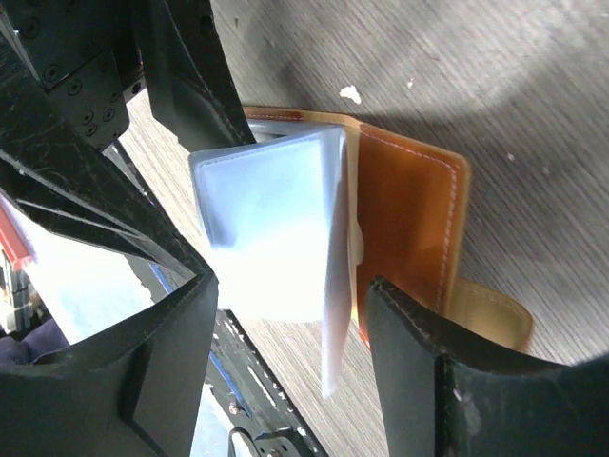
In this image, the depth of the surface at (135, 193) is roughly 0.137 m.
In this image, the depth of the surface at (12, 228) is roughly 0.664 m.
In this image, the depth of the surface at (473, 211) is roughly 0.157 m.
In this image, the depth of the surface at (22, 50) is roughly 0.117 m.
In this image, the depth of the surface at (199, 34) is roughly 0.142 m.
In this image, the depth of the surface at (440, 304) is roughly 0.134 m.
